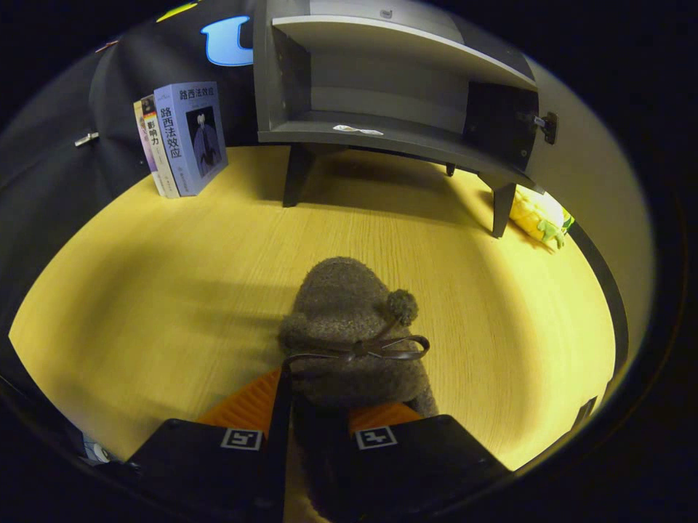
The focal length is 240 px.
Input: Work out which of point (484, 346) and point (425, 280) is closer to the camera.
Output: point (484, 346)
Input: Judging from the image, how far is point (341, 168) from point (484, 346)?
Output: ~0.411 m
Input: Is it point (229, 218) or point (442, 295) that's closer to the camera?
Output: point (442, 295)
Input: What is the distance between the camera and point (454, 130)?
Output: ~0.432 m
